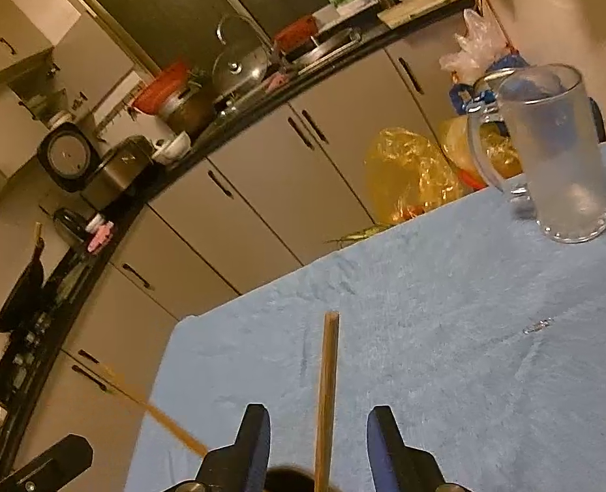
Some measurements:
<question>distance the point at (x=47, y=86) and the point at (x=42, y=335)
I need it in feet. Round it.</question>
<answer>5</answer>
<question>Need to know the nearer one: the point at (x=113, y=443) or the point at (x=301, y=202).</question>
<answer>point at (x=113, y=443)</answer>
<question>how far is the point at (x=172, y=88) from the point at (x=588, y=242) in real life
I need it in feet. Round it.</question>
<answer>5</answer>
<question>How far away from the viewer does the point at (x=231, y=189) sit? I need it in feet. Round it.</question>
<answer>5</answer>
